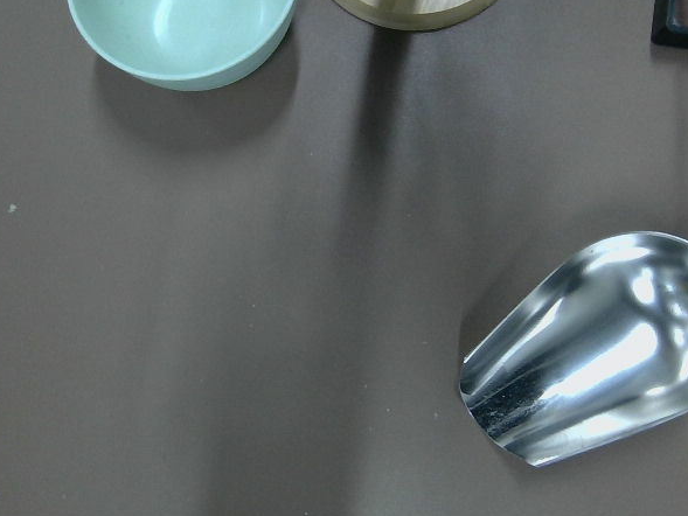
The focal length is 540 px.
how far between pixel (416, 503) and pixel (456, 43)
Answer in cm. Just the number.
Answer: 28.4
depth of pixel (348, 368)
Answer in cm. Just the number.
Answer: 32.5
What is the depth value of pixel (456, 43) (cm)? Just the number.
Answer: 34.7
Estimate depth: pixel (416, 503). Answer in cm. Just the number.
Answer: 31.4
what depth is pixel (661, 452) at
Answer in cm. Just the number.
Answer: 31.1
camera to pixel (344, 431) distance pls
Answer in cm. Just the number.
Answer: 32.1
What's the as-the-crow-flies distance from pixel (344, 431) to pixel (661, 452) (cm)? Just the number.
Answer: 18.2
